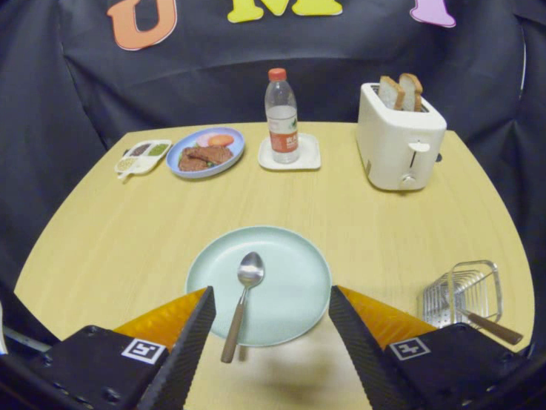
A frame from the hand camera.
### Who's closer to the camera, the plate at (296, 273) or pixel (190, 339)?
Pixel (190, 339)

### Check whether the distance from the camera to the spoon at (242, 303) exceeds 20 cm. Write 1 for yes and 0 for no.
1

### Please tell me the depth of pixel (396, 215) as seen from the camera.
38.8 cm

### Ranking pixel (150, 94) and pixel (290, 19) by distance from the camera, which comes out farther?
Pixel (150, 94)

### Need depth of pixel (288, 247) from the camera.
35.9 cm

